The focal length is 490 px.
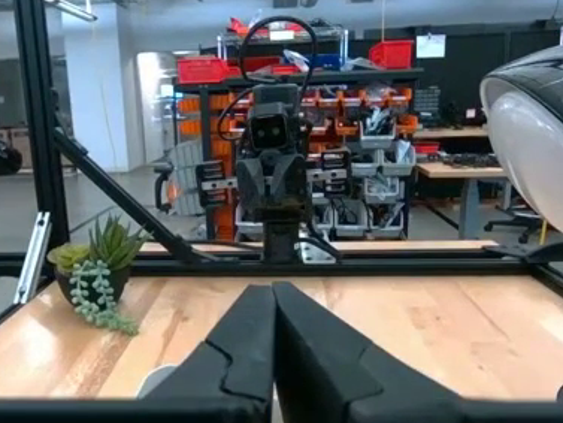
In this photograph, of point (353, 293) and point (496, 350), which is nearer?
point (496, 350)

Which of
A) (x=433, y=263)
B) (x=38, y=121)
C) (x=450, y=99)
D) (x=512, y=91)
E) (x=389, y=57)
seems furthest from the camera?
(x=450, y=99)

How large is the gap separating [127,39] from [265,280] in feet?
15.944

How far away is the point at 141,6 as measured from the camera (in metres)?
4.874

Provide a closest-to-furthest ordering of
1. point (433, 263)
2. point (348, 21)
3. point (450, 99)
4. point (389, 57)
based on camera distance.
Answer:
point (433, 263)
point (389, 57)
point (450, 99)
point (348, 21)

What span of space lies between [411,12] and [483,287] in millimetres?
4620

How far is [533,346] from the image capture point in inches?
21.62

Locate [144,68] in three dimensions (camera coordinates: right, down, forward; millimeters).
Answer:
(-1466, -1524, 5002)

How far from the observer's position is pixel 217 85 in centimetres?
270.5

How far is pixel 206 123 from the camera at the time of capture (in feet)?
8.931

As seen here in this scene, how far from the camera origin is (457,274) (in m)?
0.757

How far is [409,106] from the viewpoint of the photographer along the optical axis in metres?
2.350

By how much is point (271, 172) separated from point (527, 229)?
3392 millimetres

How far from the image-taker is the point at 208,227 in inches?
108.84

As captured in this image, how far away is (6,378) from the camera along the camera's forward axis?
455 millimetres

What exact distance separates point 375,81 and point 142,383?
2128mm

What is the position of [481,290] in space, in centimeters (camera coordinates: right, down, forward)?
(27.1, 10.9, 69.8)

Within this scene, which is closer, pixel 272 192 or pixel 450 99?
pixel 272 192

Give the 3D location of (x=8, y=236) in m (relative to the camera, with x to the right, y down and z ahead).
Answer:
(-2.018, 0.187, 3.333)

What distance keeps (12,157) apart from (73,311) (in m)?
0.429

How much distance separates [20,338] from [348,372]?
0.583 m

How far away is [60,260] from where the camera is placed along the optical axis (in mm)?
600

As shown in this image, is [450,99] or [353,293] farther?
[450,99]
